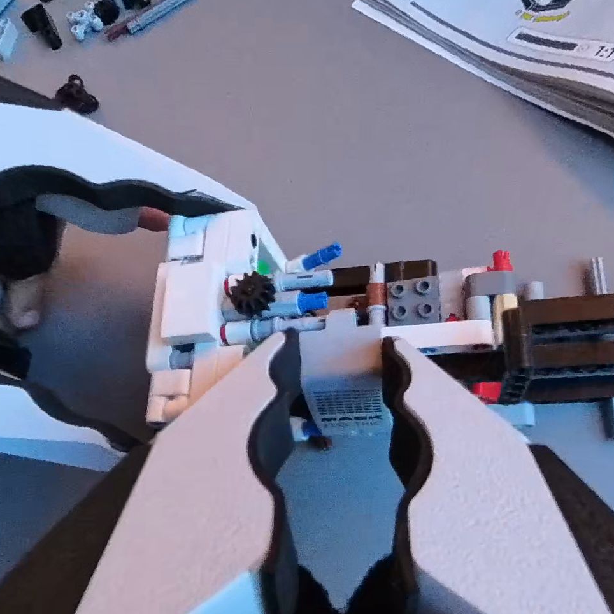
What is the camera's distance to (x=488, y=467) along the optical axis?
83mm

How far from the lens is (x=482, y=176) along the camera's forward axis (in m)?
0.23

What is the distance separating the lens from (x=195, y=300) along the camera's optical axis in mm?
161

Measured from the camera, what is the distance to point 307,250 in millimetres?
241

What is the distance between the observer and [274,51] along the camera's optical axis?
0.30 metres

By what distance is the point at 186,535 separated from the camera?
7.3 centimetres

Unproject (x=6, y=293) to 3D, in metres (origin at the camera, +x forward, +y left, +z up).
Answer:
(0.243, 0.132, 0.002)

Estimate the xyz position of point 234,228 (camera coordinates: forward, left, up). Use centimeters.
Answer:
(17.5, 2.3, 2.3)

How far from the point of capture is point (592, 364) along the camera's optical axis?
0.16 meters

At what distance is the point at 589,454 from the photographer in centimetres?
17.0

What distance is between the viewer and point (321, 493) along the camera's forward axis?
0.626ft

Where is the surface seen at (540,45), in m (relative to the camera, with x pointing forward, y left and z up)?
(0.241, -0.104, 0.111)
